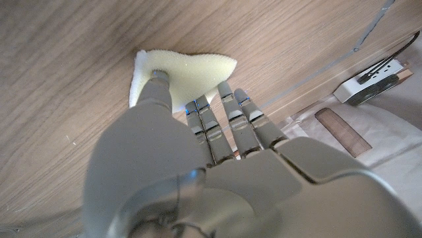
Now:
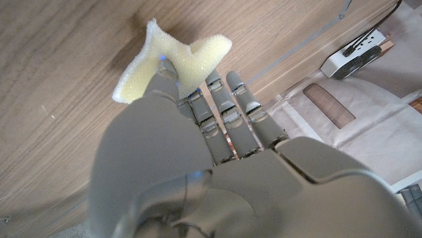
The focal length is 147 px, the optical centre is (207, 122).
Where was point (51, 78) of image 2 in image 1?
[78, 114]
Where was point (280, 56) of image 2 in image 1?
[292, 85]
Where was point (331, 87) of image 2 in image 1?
[345, 113]
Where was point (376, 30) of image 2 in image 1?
[393, 59]
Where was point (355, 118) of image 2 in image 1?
[371, 148]
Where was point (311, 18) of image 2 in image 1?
[325, 53]
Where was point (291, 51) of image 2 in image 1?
[304, 80]
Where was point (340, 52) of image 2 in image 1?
[355, 79]
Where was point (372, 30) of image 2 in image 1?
[389, 59]
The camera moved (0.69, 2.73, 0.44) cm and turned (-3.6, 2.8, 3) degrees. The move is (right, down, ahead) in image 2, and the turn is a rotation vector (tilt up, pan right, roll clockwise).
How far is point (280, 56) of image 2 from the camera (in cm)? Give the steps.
Same point in image 1: (292, 85)
Lens distortion: small, but non-square pixels can throw off triangulation
Depth by eye ≈ 31.0 cm
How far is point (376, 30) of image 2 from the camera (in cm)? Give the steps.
Same point in image 1: (393, 59)
Lens distortion: small, but non-square pixels can throw off triangulation
Depth by eye ≈ 42.0 cm
